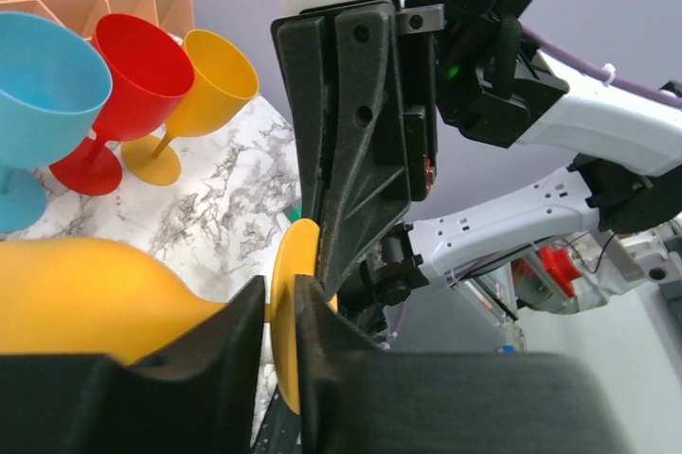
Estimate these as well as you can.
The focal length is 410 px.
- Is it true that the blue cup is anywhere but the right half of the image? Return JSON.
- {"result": "yes"}
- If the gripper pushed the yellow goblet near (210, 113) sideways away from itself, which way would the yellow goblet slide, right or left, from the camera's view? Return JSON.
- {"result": "left"}
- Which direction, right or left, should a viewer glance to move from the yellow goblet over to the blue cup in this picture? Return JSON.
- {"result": "left"}
